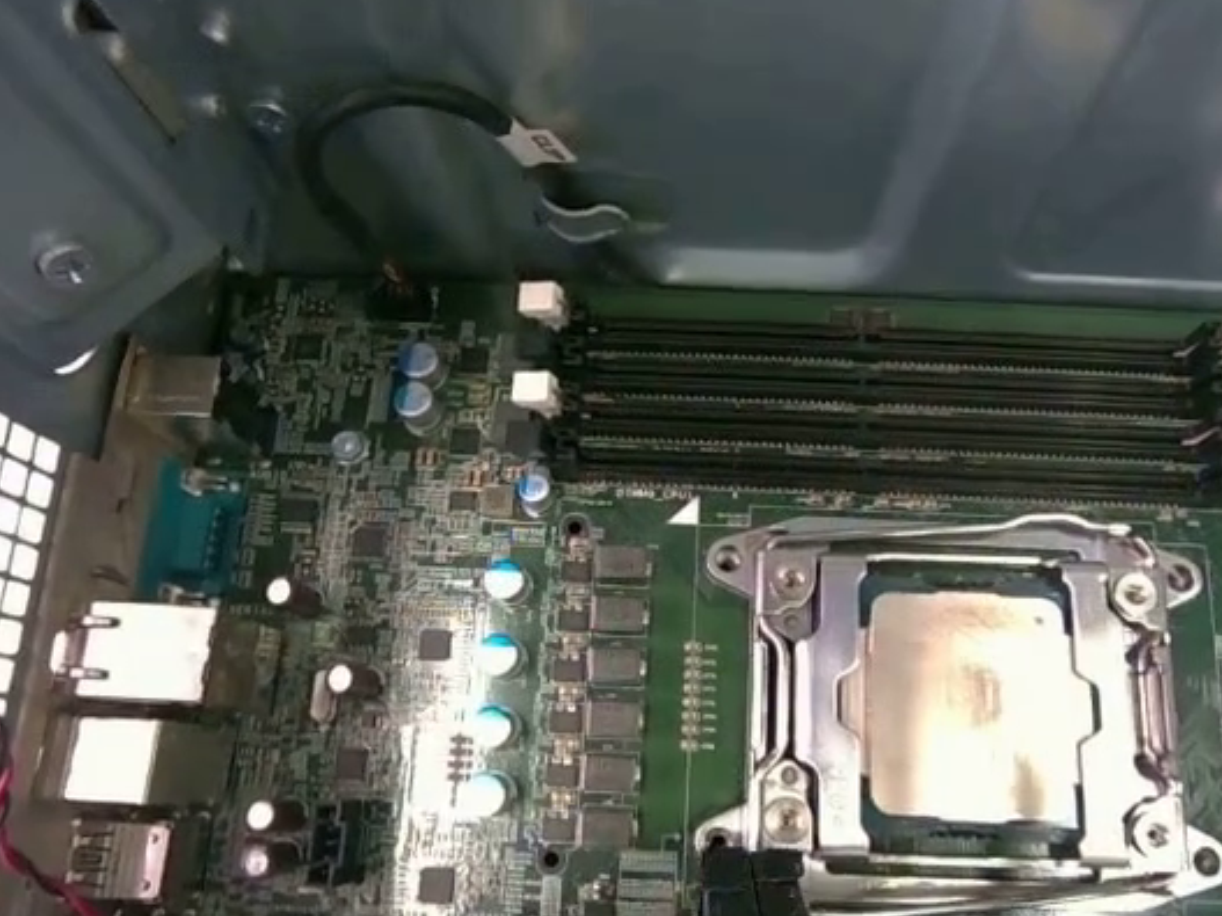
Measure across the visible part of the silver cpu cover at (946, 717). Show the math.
Physical size ≈ 8.3 cm
Edges: (751, 719), (1175, 715)
Size in the image = √((1175 − 751)² + (719 − 715)²) = 424 px
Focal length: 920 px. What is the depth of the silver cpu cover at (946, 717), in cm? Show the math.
Distance from the camera = focal length × physical size / size in the image = 920 × 8.3 / 424 = 18.0 cm
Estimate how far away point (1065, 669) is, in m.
0.179
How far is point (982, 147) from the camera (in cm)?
16.2
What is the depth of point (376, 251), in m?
0.187
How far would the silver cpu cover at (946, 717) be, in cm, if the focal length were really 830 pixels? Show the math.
Distance from the camera = focal length × physical size / size in the image = 830 × 8.3 / 424 = 16.2 cm
